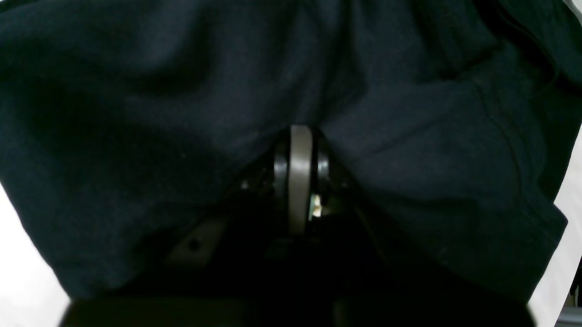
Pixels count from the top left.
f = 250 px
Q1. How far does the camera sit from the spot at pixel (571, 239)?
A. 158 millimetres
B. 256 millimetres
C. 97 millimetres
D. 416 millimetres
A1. A. 158 millimetres

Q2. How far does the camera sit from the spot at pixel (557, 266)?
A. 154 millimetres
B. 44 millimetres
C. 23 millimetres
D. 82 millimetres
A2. A. 154 millimetres

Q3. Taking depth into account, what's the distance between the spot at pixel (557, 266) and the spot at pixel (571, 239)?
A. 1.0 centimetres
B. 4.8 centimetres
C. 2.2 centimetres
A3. C. 2.2 centimetres

